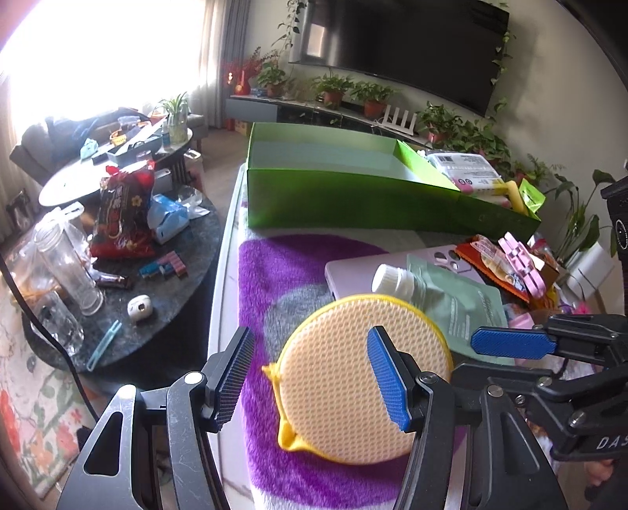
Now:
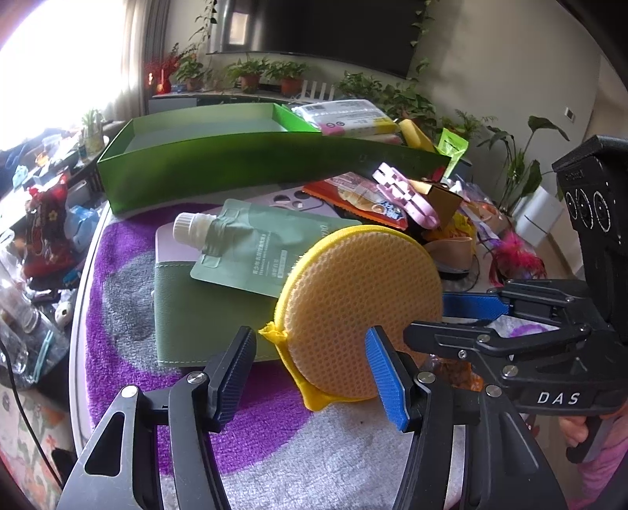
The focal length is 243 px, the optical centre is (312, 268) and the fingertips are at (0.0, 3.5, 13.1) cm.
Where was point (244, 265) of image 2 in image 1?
[442, 325]
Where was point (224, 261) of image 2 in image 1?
[427, 320]
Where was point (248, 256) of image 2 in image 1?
[445, 318]
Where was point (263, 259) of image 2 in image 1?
[455, 322]
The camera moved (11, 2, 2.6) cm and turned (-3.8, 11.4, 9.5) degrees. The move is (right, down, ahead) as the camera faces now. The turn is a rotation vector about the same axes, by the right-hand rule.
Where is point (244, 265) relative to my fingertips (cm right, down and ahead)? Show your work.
In image 1: (442, 325)
Lens distortion: too large to triangulate
Estimated depth ≈ 14.8 cm
Right of the camera ≈ -4.3 cm
Down from the camera ≈ -0.2 cm
From the fingertips = (right, down, depth) − fingertips = (-4.3, -0.2, 14.8) − (0.0, 3.5, 13.1) = (-4.3, -3.7, 1.7) cm
Between the fingers? no
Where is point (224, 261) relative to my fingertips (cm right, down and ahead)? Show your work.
In image 1: (427, 320)
Lens distortion: too large to triangulate
Estimated depth ≈ 14.6 cm
Right of the camera ≈ -5.5 cm
Down from the camera ≈ -0.4 cm
From the fingertips = (right, down, depth) − fingertips = (-5.5, -0.4, 14.6) − (0.0, 3.5, 13.1) = (-5.5, -3.9, 1.5) cm
Between the fingers? no
